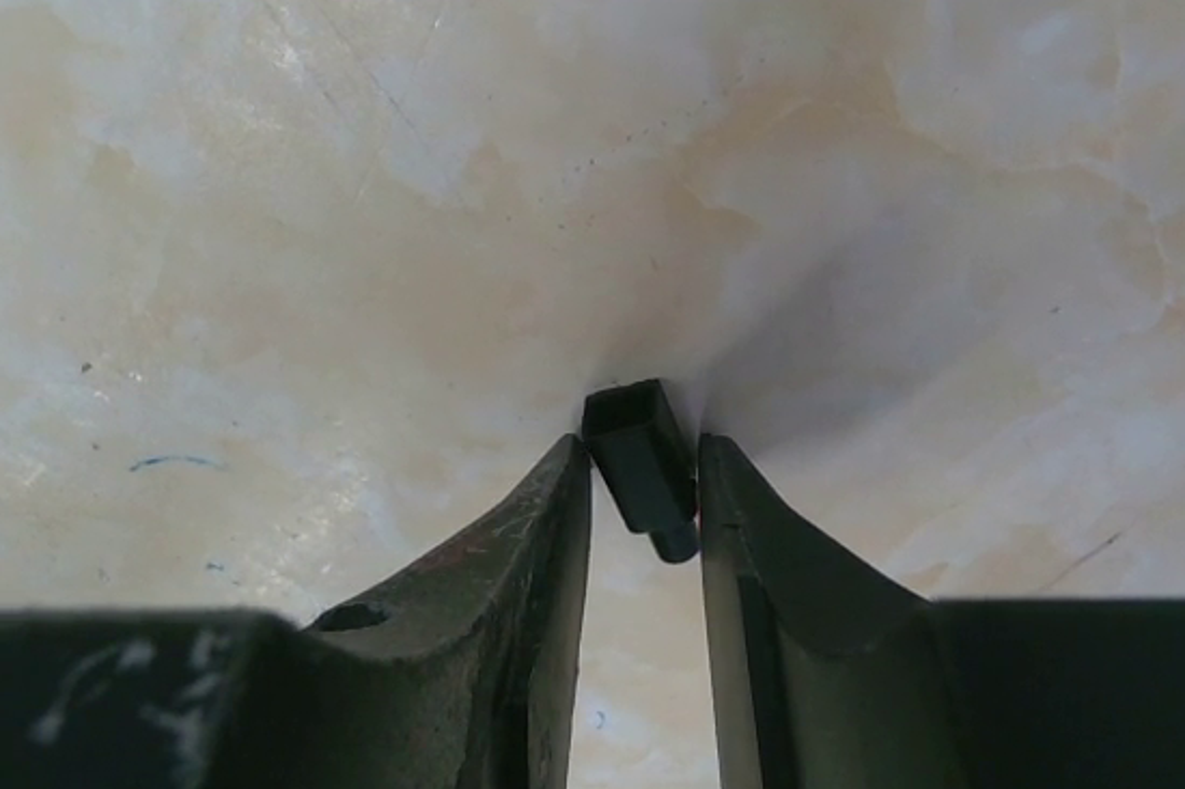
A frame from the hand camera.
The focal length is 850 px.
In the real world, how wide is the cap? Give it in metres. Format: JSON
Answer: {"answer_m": 0.015}
